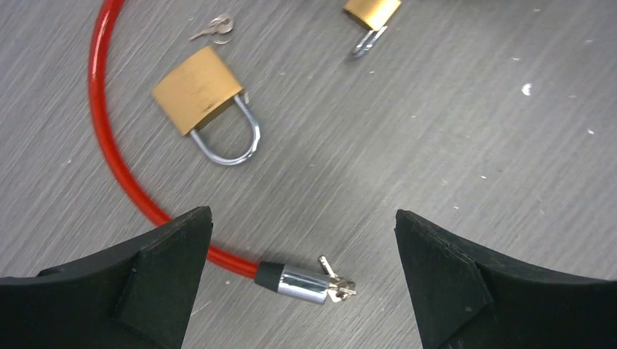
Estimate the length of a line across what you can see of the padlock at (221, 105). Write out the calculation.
True size: about 6.5 cm
Edges: (183, 135), (243, 89)
Size in the image = sqrt((243 - 183)^2 + (135 - 89)^2) = 76 px
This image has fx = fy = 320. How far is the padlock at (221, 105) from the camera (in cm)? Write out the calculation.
Distance = focal length * true size / size in the image = 320 * 6.5 / 76 = 27.4 cm
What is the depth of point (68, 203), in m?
0.291
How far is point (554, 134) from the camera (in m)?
0.263
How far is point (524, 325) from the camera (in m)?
0.062
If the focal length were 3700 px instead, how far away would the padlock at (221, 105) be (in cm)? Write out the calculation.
Distance = focal length * true size / size in the image = 3700 * 6.5 / 76 = 316.4 cm
